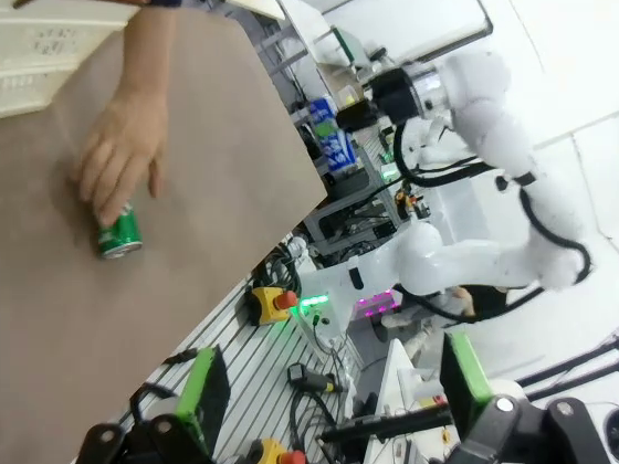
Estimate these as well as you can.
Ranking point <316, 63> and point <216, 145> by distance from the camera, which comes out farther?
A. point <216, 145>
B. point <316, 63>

B.

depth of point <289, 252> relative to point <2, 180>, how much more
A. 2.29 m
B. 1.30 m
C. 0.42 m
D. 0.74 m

D.

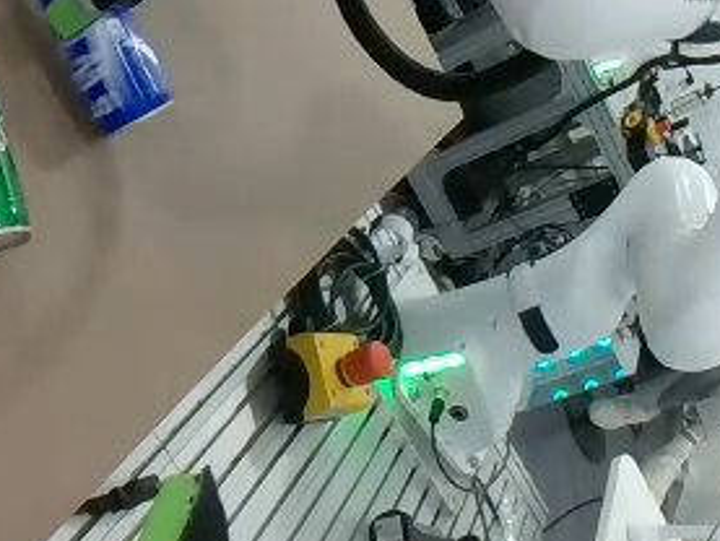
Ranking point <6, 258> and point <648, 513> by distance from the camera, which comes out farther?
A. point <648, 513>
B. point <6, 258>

A.

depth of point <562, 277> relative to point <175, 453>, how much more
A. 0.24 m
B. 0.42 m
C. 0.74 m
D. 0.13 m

A.

